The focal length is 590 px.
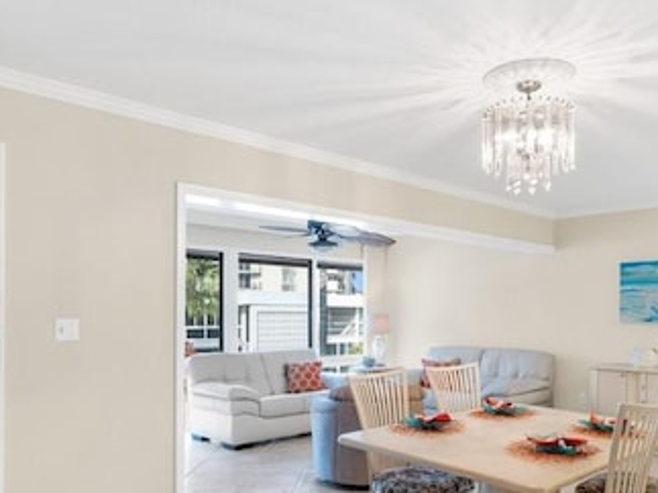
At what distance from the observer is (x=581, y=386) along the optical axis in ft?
20.6

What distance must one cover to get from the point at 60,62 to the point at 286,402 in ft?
13.2

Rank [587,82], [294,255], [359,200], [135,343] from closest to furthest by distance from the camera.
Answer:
[587,82] → [135,343] → [359,200] → [294,255]

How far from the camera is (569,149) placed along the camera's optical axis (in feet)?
9.38

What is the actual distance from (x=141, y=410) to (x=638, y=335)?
4873mm

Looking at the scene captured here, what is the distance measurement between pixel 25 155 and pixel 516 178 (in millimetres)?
2504

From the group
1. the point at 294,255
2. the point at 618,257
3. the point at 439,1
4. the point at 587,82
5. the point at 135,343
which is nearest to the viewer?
the point at 439,1

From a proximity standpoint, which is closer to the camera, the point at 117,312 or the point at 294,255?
the point at 117,312

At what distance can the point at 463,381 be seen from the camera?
3.92m

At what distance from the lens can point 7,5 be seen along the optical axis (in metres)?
2.44

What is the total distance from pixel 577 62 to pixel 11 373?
9.94 feet

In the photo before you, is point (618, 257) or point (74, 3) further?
point (618, 257)

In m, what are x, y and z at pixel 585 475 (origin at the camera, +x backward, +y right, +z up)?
(-2.12, 0.99, -0.88)

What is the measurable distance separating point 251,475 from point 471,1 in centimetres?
389

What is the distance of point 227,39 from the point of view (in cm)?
263

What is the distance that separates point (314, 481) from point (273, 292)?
159 inches

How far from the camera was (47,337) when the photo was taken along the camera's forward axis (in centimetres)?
309

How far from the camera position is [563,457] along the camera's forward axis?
2.32 meters

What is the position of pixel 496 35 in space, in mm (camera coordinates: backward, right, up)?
(-2468, 686, 841)

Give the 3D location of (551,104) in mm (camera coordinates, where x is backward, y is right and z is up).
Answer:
(-2818, 1057, 657)

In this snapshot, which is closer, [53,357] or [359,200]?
[53,357]

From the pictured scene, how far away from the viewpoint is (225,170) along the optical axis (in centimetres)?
383

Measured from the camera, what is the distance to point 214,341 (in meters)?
7.65
